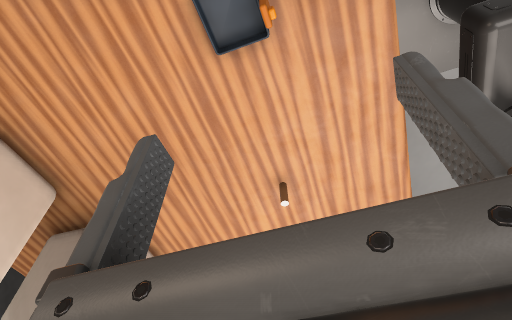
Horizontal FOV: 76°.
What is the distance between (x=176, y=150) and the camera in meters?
0.611

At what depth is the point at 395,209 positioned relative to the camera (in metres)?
0.064

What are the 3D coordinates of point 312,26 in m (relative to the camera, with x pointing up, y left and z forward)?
(0.192, -0.081, 0.472)

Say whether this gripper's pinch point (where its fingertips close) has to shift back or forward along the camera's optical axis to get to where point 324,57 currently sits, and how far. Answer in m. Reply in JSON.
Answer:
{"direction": "forward", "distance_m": 0.348}

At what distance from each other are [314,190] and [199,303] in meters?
0.630

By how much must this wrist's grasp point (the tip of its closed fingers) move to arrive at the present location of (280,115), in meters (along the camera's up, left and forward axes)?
(0.056, -0.035, 0.412)

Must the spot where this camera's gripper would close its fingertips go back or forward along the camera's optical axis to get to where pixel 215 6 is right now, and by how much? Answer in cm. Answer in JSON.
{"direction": "forward", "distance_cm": 29.9}

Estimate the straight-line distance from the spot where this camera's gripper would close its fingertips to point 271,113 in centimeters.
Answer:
41.4

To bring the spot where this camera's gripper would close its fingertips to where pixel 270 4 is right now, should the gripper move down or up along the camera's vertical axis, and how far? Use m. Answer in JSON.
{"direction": "up", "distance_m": 0.194}

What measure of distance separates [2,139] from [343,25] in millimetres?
615

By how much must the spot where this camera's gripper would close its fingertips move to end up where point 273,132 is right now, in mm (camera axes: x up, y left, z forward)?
(29, -24, 434)

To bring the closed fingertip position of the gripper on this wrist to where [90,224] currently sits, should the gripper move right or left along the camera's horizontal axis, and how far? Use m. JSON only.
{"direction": "left", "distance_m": 0.067}

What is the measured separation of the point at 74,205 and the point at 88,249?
0.684m

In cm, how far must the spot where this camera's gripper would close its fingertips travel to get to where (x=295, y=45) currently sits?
37.2

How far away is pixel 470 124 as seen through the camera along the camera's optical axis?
0.091m

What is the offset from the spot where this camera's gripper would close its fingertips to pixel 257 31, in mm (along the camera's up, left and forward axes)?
(165, 5, 320)

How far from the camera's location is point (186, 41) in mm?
484

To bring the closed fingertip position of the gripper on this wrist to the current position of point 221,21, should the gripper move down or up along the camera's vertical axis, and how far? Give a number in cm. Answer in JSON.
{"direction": "up", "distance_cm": 17.5}

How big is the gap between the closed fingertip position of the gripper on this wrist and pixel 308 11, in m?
0.365

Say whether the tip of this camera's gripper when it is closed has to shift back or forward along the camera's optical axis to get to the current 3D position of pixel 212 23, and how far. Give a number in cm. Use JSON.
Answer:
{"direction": "forward", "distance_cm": 31.3}
